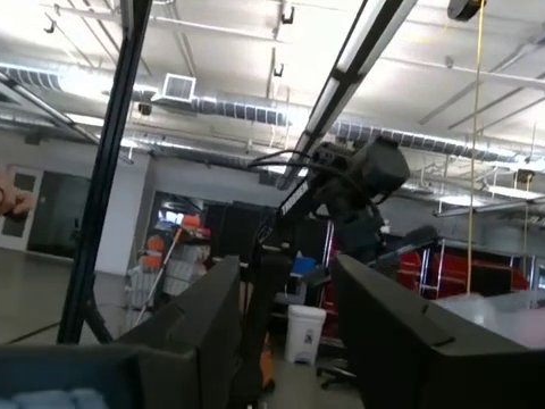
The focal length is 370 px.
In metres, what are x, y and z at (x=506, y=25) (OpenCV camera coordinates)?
(1.607, -1.232, 2.616)

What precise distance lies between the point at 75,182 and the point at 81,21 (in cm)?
241.9

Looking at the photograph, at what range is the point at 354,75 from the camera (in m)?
2.11

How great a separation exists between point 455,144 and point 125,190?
159.51 inches

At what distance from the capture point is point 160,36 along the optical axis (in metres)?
3.27

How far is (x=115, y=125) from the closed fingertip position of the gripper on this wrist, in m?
0.70

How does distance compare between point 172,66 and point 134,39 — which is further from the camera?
point 172,66

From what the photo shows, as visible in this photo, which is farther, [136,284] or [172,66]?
[172,66]

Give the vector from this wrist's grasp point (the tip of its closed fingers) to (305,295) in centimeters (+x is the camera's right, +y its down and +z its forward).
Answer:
(33.0, 92.0, 368.0)

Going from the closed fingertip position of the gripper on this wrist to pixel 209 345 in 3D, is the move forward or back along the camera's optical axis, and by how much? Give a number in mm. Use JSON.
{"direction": "back", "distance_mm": 47}

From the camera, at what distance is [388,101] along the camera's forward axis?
3.70 meters

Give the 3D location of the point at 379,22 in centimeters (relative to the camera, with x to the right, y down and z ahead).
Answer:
(48.2, -82.6, 168.9)

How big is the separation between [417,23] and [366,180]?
270.4cm

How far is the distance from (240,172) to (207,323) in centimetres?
500.6

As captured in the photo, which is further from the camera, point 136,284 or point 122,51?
point 136,284

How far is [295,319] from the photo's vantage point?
3465mm

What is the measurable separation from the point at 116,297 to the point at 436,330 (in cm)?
452.8

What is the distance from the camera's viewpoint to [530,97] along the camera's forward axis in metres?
3.31

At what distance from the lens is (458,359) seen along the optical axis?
54 millimetres

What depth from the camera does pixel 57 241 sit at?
4.73 meters

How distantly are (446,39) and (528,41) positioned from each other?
53.5 centimetres

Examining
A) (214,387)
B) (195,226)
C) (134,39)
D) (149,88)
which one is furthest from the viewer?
(149,88)

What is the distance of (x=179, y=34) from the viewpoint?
3.18m

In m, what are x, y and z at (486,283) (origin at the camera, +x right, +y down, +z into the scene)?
(2.019, 0.749, 3.590)

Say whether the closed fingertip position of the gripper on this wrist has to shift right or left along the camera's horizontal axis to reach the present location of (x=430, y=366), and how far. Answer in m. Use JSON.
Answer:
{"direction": "right", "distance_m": 0.022}

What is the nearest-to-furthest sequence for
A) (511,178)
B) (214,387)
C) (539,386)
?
(539,386) < (214,387) < (511,178)

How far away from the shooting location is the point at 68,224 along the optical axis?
4765 millimetres
